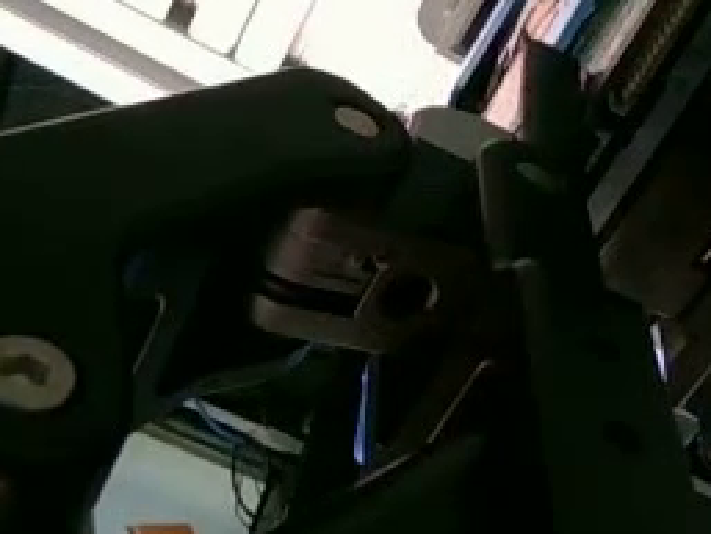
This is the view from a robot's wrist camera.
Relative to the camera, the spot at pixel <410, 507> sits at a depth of 7.9 centimeters.
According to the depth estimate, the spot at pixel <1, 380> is 7.5 centimeters from the camera.
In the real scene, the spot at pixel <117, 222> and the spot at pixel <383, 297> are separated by 3.1 centimeters, point to point.
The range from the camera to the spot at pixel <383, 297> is 11.2 centimeters.
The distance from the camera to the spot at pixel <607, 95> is 13.3 centimeters.
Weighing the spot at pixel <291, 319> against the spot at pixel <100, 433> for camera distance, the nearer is the spot at pixel <100, 433>.
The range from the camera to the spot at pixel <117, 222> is 9.0 centimeters.
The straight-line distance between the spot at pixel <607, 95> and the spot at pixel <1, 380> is 8.4 centimeters.
